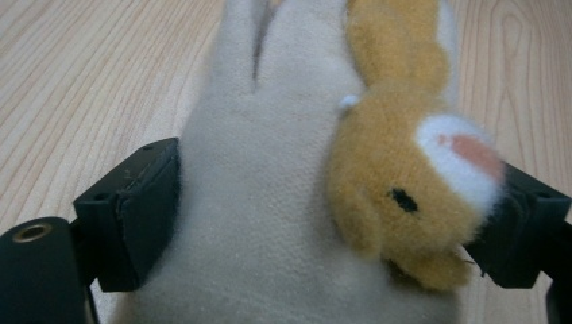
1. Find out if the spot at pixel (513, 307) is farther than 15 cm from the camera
No.
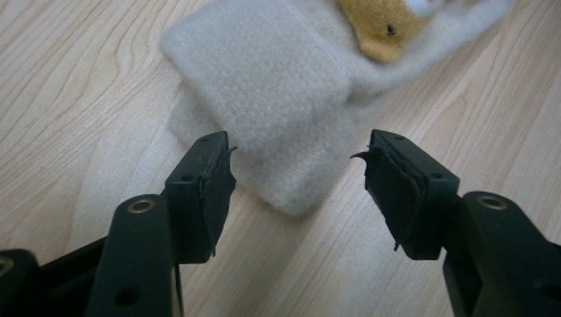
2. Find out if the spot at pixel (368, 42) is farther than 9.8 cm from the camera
Yes.
